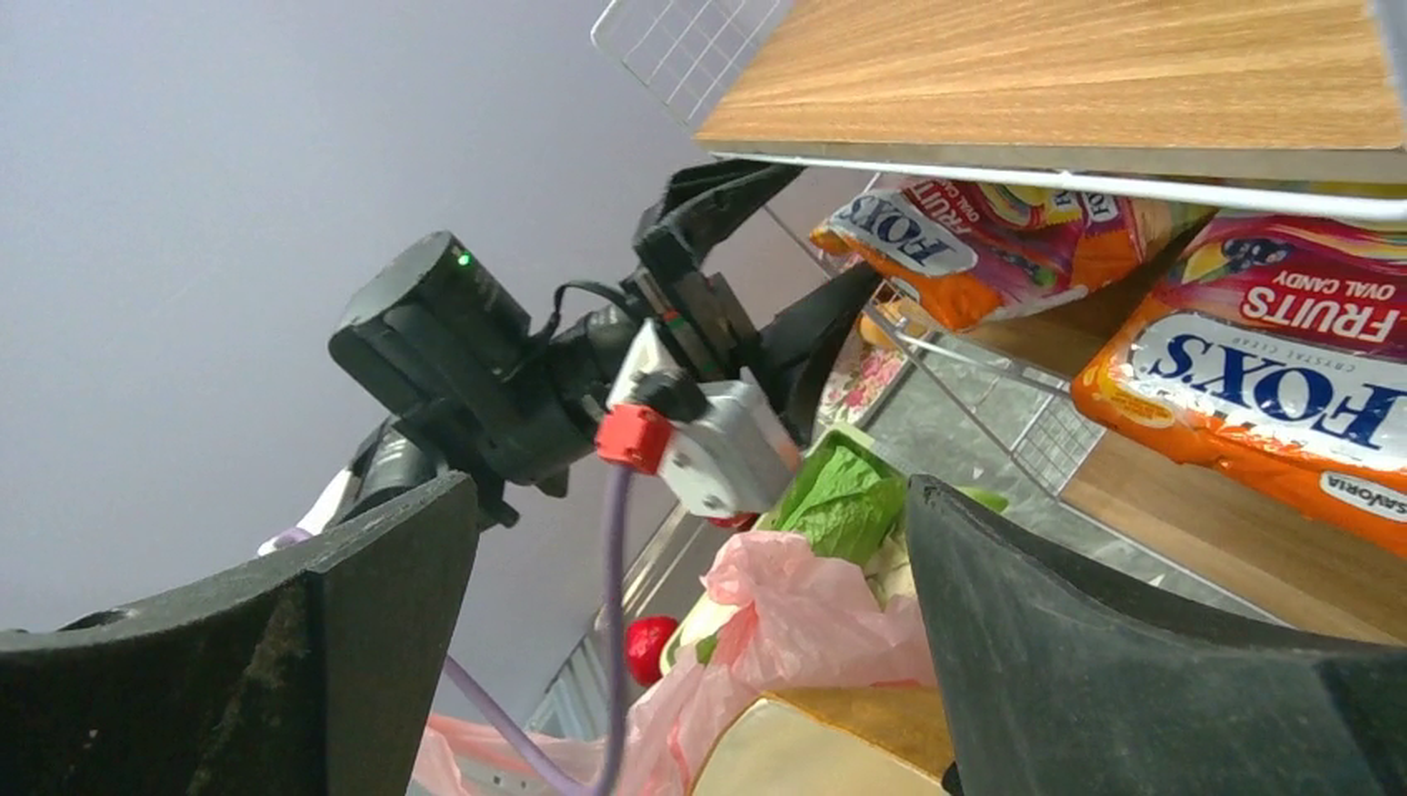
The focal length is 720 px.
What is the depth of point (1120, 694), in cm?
6.8
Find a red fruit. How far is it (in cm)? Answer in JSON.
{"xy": [652, 647], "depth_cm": 75.1}
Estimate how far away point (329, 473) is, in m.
0.769
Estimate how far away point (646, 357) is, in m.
0.283
